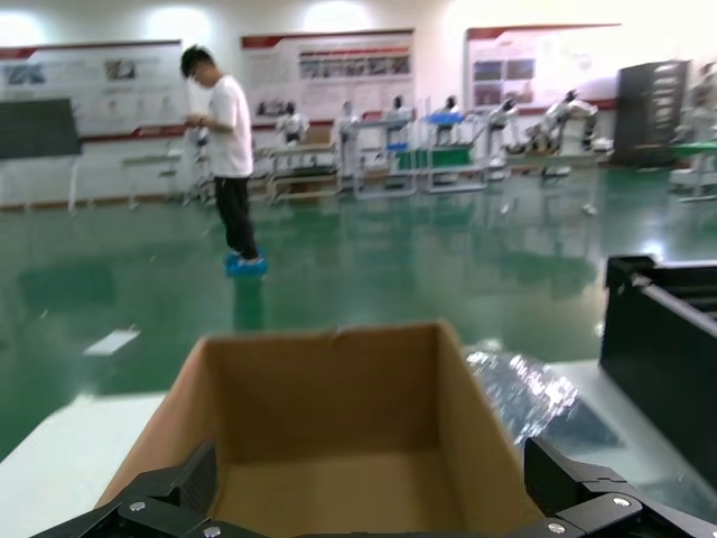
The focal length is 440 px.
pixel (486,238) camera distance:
4.21 m
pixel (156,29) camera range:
6.52 m
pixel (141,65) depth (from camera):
6.52 m
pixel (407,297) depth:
2.98 m
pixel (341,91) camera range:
7.29 m
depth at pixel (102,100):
6.57 m
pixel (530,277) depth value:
3.19 m
